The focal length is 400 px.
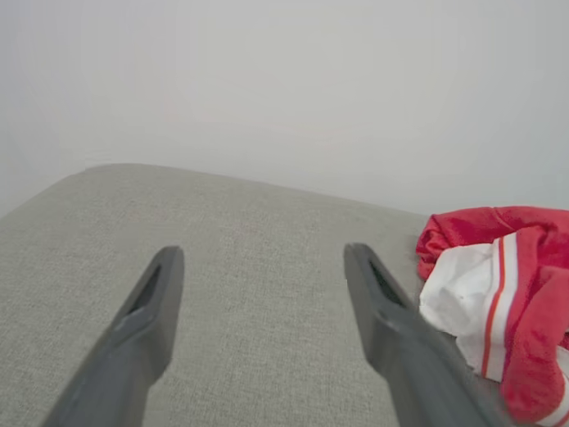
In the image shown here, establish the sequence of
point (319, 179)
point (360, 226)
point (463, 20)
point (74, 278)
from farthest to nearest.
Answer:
point (319, 179)
point (463, 20)
point (360, 226)
point (74, 278)

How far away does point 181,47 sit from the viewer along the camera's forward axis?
2.014 ft

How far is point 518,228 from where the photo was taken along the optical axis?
357mm

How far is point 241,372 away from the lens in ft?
0.872

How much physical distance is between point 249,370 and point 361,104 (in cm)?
49.4

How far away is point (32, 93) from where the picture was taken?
656 millimetres

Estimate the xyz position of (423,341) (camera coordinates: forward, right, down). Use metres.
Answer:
(0.071, 0.024, 0.022)

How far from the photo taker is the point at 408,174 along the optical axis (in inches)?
27.59

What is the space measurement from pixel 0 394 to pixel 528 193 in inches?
30.65

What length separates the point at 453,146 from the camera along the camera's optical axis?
67.5 cm

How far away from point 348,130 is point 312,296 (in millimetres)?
402

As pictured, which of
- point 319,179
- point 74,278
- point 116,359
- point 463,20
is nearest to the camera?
point 116,359

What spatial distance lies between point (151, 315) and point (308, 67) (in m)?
0.603

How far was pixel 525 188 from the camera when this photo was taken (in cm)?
70.6

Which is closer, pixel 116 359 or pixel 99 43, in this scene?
pixel 116 359

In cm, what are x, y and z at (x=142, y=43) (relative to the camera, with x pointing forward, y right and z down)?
(61.3, -22.7, -27.0)

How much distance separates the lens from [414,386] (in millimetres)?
68

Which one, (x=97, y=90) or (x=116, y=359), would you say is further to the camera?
(x=97, y=90)

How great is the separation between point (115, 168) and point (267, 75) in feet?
0.910

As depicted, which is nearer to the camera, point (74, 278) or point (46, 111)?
point (74, 278)

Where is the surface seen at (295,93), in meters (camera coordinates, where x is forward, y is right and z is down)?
(0.642, 0.017, -0.195)

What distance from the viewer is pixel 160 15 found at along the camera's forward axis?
23.34 inches

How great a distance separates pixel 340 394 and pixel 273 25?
0.524 metres
